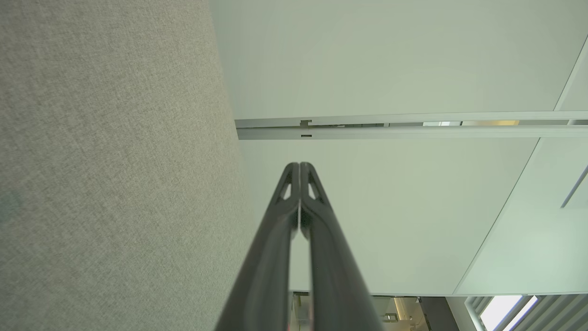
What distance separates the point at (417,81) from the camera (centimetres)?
Around 64.2 cm.
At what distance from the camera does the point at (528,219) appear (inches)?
I'd say 35.9 in.
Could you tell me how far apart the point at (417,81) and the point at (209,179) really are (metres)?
About 0.628 m, straight-line.
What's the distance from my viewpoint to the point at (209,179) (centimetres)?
Roughly 30.9 cm from the viewpoint.
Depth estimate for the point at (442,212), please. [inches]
About 35.5 in.
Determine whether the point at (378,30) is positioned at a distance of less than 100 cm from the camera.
Yes.
